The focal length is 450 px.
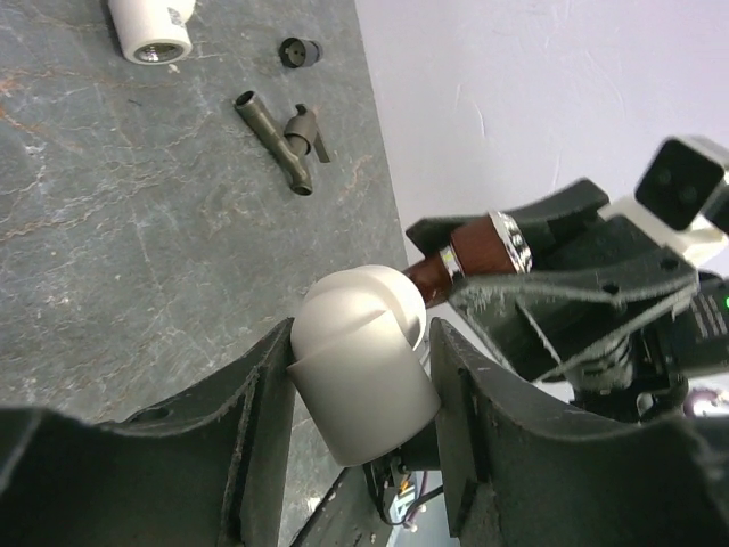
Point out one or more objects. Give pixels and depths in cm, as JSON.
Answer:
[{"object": "white elbow fitting", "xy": [362, 370], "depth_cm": 11.4}, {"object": "dark grey faucet", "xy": [276, 139], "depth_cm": 38.3}, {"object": "counter", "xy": [137, 251], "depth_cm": 24.6}]

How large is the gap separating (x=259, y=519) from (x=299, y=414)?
0.292m

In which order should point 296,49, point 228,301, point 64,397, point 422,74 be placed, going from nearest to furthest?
point 64,397 < point 228,301 < point 296,49 < point 422,74

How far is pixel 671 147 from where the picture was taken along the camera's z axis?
247mm

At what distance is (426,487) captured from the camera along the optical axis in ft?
1.995

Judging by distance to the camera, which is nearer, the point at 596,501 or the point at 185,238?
the point at 596,501

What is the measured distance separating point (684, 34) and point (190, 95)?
2.338 ft

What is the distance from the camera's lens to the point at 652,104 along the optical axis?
2.207 ft

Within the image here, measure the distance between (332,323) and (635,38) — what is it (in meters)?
0.777

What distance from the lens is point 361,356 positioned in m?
0.114

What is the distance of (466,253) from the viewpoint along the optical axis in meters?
0.199

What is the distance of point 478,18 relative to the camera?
0.727 metres

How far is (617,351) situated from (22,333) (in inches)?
12.14

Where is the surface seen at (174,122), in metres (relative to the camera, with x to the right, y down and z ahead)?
(-0.129, -0.100, 0.291)

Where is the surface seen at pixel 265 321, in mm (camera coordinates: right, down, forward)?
(-82, 37, 350)

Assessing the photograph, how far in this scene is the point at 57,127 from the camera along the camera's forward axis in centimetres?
21.3

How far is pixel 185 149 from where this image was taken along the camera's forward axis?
0.296 m

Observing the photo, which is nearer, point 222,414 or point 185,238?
point 222,414
